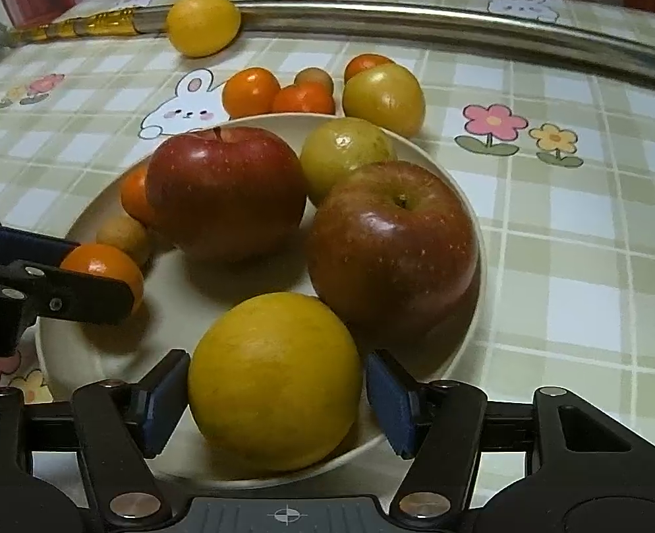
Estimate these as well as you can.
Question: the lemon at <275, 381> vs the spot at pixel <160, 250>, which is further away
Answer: The spot at pixel <160, 250> is farther.

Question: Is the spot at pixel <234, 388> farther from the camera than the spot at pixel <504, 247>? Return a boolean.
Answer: false

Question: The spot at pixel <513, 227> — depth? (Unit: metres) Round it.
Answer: 0.23 metres or so.

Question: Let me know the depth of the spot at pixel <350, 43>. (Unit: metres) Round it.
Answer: Somewhere near 0.37 metres.

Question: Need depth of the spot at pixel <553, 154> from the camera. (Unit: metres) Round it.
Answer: I'd say 0.26 metres.

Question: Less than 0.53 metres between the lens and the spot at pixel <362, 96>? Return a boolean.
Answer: true

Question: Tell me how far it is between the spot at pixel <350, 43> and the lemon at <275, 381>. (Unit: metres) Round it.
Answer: approx 0.33 metres

